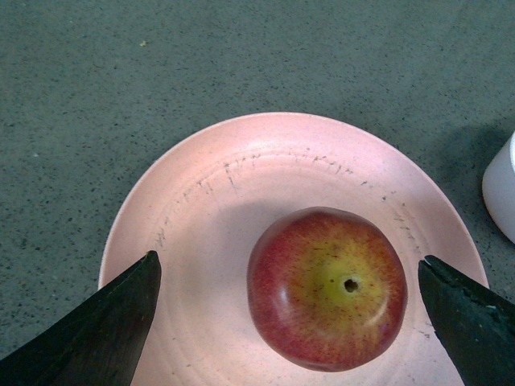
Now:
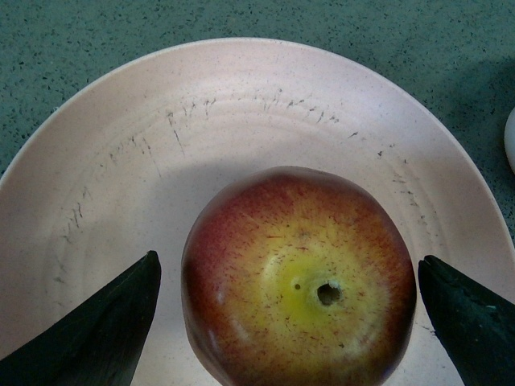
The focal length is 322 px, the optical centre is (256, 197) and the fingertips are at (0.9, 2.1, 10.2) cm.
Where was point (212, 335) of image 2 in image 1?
[279, 309]
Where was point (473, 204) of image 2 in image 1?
[455, 238]
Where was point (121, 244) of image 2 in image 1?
[192, 260]
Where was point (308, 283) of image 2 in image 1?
[338, 278]
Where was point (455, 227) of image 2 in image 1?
[442, 255]
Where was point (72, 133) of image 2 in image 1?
[160, 179]
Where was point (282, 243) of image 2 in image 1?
[323, 253]
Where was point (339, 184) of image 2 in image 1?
[356, 219]
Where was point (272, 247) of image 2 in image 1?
[317, 255]
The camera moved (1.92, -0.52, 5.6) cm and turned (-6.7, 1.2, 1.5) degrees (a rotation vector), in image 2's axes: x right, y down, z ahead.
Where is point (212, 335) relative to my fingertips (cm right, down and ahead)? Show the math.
Same point in image 1: (279, 309)
Lens distortion: small
With the camera's turn undone = (279, 309) rotated by (6.7, -1.2, -1.5) degrees = (274, 268)
Parallax in y = 268 - 335 = -67 px
Pixels from centre = 268 - 197 = 71 px
Depth = (focal length * move down - pixels from centre * move ahead) / parallax = (322 * (-0.52) - 71 * 5.6) / (-67) = (-167.44 - 397.6) / (-67) = -565.04 / (-67) = 8.4 cm
Right of the camera = (x - centre x) * depth / focal length = (212 - 256) * 8.4 / 322 = -1.1 cm
Down from the camera = (y - centre y) * depth / focal length = (335 - 197) * 8.4 / 322 = 3.6 cm
From the fingertips = (right, down, depth) - fingertips = (-1.1, 3.6, 8.4) - (0.9, 2.1, 10.2) = (-2.0, 1.5, -1.8) cm
Would closing now pinch that exact spot? maybe
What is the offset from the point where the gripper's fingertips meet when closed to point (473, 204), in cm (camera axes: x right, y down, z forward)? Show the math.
Same point in image 1: (455, 238)
Lens distortion: small
With the camera's turn undone = (455, 238) rotated by (6.7, -1.2, -1.5) degrees = (445, 195)
Parallax in x = 445 - 473 = -28 px
Pixels from centre = 445 - 256 = 189 px
Depth = (focal length * move right - pixels from centre * move ahead) / parallax = (322 * 1.92 - 189 * 5.6) / (-28) = (618.24 - 1058.4) / (-28) = -440.16 / (-28) = 15.7 cm
Right of the camera ≈ 10.7 cm
Down from the camera ≈ 0.3 cm
From the fingertips = (right, down, depth) - fingertips = (10.7, 0.3, 15.7) - (0.9, 2.1, 10.2) = (9.8, -1.8, 5.5) cm
Would closing now pinch that exact spot? no
